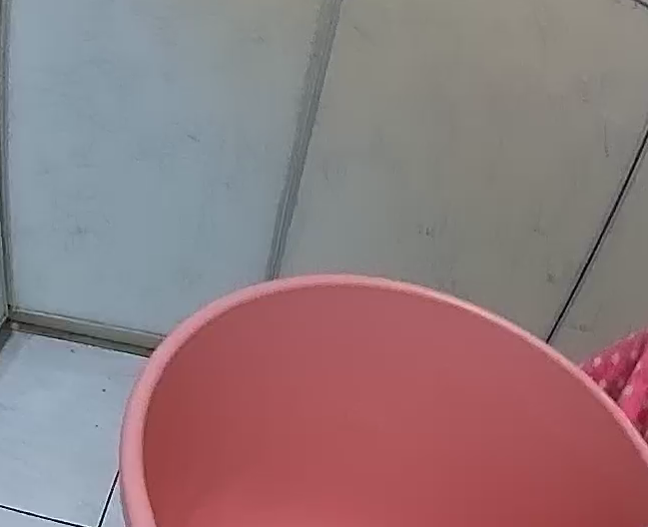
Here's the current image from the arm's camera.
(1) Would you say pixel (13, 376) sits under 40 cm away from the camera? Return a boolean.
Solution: False
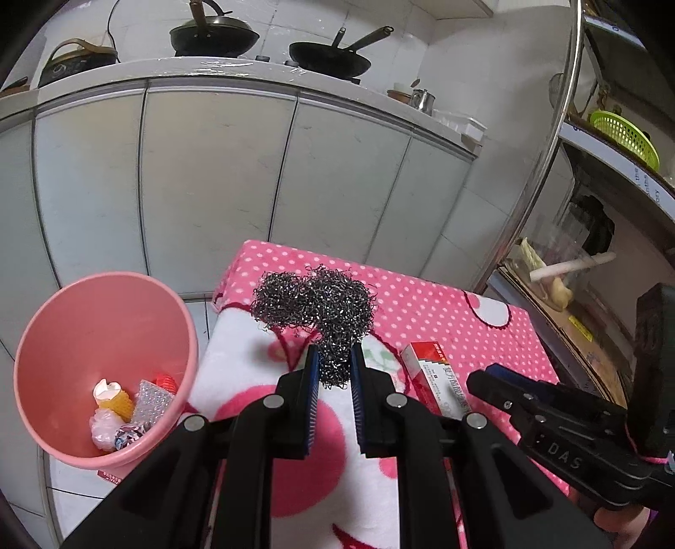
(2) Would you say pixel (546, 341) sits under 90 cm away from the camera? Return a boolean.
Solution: True
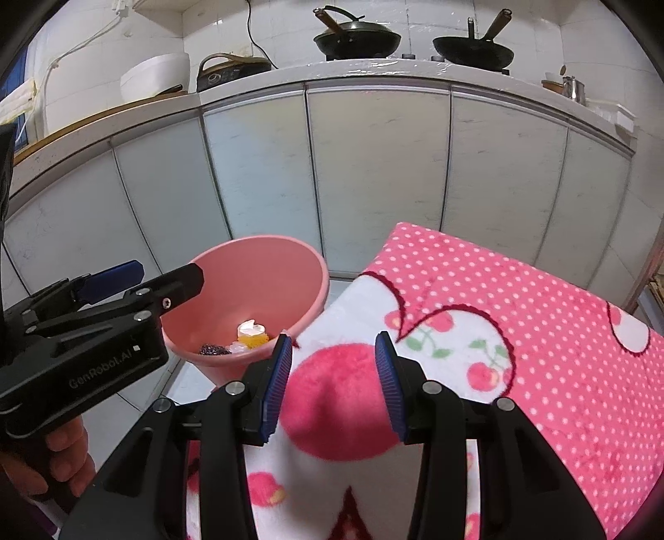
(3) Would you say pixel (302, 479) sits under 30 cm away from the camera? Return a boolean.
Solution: True
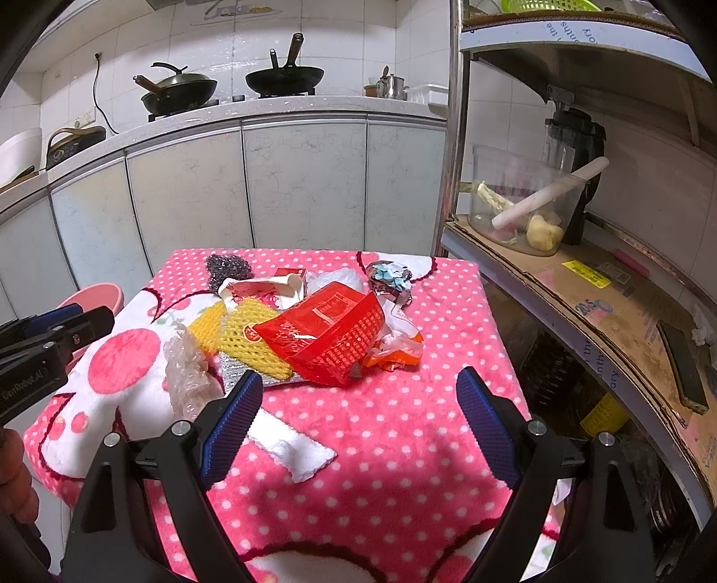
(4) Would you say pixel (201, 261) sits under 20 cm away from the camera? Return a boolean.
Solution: False
